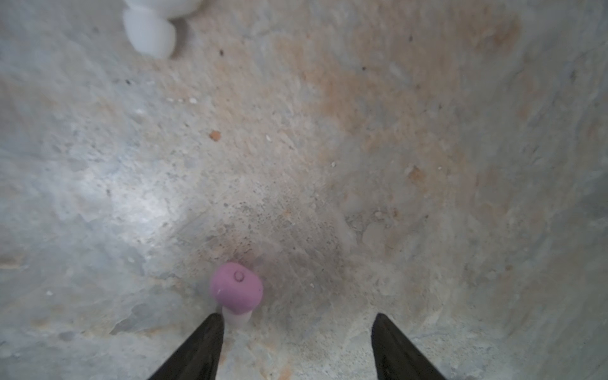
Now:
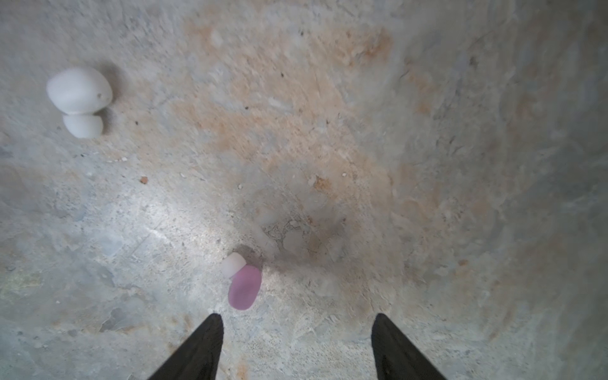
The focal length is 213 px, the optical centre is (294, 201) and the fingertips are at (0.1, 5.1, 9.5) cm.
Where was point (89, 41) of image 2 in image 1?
out of view
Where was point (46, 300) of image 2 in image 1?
[28, 289]
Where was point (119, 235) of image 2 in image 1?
[164, 206]
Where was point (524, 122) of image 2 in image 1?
[589, 143]
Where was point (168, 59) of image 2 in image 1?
out of view
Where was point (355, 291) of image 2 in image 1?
[417, 291]
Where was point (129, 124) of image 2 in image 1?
[211, 53]
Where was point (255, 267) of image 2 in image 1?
[327, 261]
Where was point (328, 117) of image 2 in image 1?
[442, 100]
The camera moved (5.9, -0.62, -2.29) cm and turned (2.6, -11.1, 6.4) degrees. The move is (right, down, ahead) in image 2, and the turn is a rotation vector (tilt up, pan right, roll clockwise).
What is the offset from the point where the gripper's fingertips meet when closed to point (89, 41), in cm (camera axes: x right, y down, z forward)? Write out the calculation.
Same point in image 1: out of view, so can't triangulate
Depth by eye ≈ 9.2 cm
Right of the camera ≈ -8.8 cm
Down from the camera ≈ -6.5 cm
From the fingertips = (right, down, depth) - fingertips = (-8.8, -6.5, 9.2) - (0.1, 5.1, 9.5) = (-8.9, -11.6, -0.3) cm
Is that point where the fingertips would close? no
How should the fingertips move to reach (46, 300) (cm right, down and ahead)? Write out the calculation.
Same point in image 1: (28, 289)
Lens distortion: small
Corrected for the turn = (28, 289) rotated by (-2.6, 11.1, -6.4) degrees = (119, 306)
Parallax in x = 119 - 46 = 73 px
Pixels from centre = 119 - 294 = -175 px
Depth = (focal length × move right - pixels from centre × move ahead) / parallax = (213 × 5.9 - (-175) × (-2.29)) / 73 = (1256.7 - 400.75) / 73 = 855.95 / 73 = 11.7 cm
Right of the camera ≈ -13.7 cm
Down from the camera ≈ 5.1 cm
From the fingertips = (right, down, depth) - fingertips = (-13.7, 5.1, 11.7) - (0.1, 5.1, 9.5) = (-13.8, 0.0, 2.2) cm
Is that point where the fingertips would close? no
